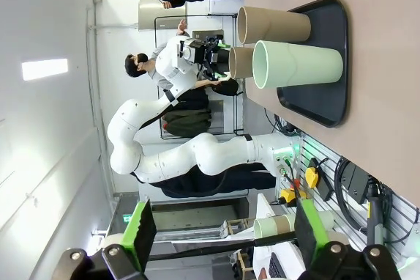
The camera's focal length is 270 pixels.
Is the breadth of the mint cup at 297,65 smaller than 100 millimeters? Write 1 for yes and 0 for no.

1

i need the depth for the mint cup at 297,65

0.433 meters

